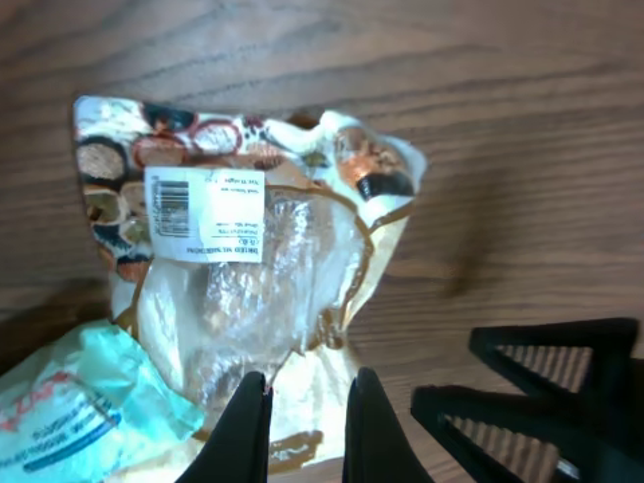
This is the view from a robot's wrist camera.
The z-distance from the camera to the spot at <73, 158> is 17.4 cm.
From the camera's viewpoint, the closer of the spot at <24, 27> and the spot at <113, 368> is the spot at <24, 27>.
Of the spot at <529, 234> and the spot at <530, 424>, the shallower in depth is the spot at <530, 424>.
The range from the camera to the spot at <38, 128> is 16.5 cm.
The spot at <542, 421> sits 17.3 cm from the camera.
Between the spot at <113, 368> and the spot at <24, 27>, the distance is 14.2 cm.
